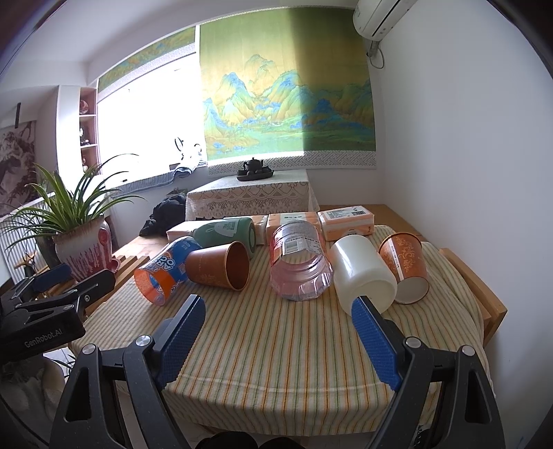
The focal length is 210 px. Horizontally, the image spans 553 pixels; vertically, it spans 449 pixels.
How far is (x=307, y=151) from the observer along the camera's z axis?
65.43 inches

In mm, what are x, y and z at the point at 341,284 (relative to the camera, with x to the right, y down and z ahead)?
(73, 51, 230)

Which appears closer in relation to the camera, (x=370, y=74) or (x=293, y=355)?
(x=293, y=355)

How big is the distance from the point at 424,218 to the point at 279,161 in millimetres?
1220

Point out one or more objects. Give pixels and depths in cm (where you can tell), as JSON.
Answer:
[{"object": "potted plant", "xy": [83, 249]}, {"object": "blue-and-orange cup", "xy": [166, 273], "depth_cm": 28.0}, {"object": "green bottle", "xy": [225, 235], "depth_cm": 36.6}, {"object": "brown cup", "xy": [221, 264], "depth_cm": 28.1}, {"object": "white cup", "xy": [363, 273], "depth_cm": 21.2}, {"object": "clear pink jar", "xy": [299, 263]}]

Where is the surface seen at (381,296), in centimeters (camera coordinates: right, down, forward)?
(11.8, 6.4, 21.4)

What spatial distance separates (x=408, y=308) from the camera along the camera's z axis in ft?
0.752

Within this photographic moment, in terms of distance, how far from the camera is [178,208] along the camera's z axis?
138.5 cm

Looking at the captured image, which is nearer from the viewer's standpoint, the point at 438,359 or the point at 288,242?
the point at 438,359

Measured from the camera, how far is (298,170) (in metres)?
1.595

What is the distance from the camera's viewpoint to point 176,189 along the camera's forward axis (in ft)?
6.088

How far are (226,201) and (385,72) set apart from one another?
1.612 metres

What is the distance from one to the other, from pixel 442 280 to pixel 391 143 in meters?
1.537

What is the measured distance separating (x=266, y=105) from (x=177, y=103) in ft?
3.157

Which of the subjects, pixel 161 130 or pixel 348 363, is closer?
pixel 348 363

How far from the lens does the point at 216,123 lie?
1.627m

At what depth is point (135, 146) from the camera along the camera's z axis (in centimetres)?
193.5

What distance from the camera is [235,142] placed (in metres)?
1.687
